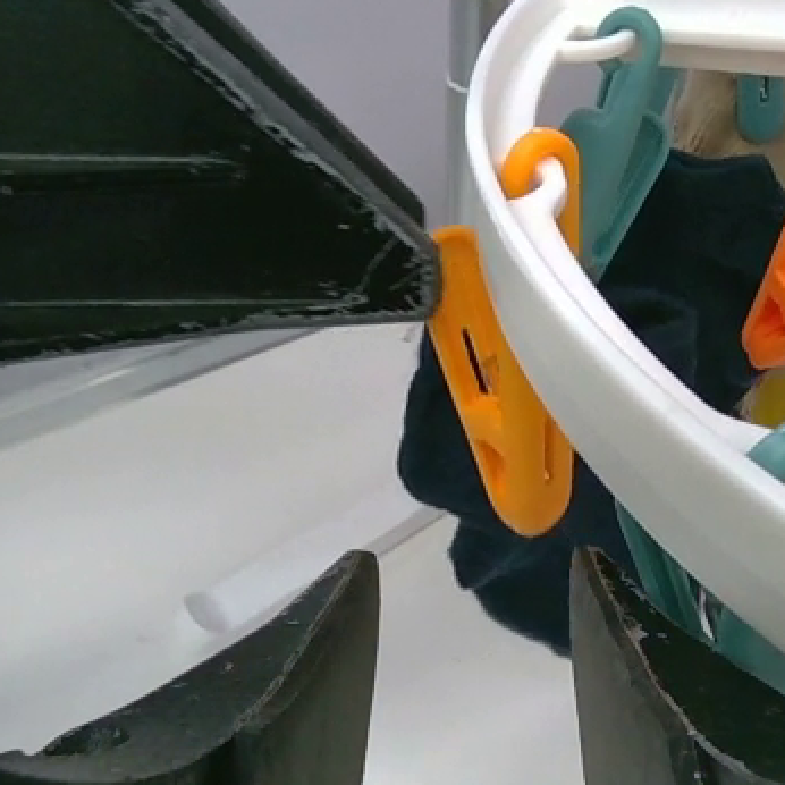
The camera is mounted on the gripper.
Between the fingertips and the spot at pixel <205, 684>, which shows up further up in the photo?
The fingertips.
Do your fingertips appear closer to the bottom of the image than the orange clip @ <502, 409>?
Yes.
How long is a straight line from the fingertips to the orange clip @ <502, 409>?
1 in.
